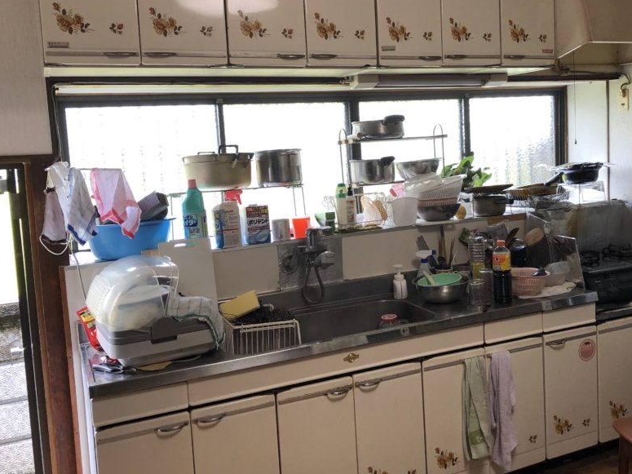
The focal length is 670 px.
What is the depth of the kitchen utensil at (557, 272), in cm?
321.1
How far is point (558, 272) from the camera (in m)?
3.171
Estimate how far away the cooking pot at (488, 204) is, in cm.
353.5
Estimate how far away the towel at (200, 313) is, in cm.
255.1
